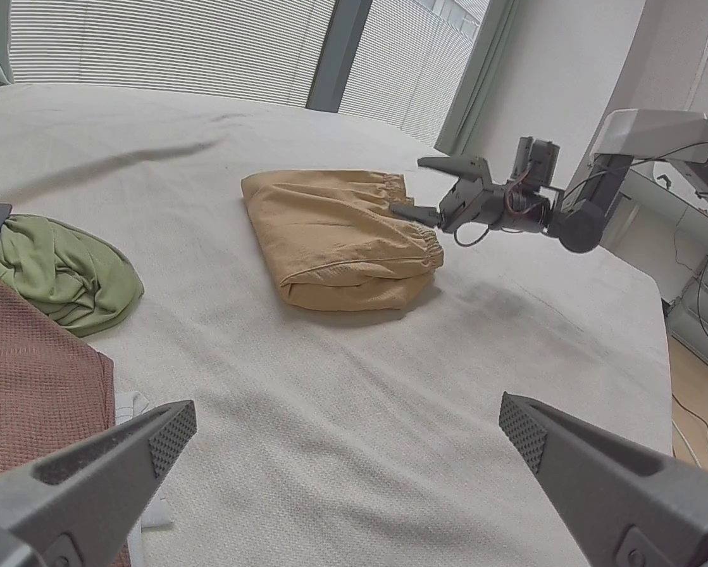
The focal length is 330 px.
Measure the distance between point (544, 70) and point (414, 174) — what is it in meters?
1.553

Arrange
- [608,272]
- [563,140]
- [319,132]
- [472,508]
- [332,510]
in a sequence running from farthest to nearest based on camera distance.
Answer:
1. [563,140]
2. [319,132]
3. [608,272]
4. [472,508]
5. [332,510]

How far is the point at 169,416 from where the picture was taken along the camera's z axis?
3.25 inches

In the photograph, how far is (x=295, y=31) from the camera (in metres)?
1.118

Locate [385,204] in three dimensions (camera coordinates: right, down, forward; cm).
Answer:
(4.4, -10.7, 43.6)

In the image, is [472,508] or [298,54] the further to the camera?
[298,54]

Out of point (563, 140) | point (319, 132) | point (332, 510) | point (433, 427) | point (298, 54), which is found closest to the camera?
point (332, 510)

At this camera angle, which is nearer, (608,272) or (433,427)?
(433,427)

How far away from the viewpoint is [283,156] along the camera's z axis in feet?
2.084

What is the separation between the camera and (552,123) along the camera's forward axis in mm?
1645

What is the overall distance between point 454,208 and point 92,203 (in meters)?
0.446

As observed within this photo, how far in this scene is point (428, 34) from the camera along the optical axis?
143.5cm

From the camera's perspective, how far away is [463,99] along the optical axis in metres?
1.776

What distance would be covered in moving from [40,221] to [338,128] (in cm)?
100.0

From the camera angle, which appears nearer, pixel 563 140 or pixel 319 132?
pixel 319 132

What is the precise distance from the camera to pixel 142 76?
84.6 cm

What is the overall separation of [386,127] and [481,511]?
1.581m

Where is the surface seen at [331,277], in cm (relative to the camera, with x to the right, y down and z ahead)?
(-2.1, -0.6, 30.5)

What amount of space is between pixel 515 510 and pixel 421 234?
12.31 inches

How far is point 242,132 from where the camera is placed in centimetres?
68.1

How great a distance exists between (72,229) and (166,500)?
24.5 cm

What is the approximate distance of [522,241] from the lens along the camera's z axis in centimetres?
68.1

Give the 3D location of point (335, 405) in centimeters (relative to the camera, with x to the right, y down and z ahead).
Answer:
(-1.4, 9.3, 24.4)
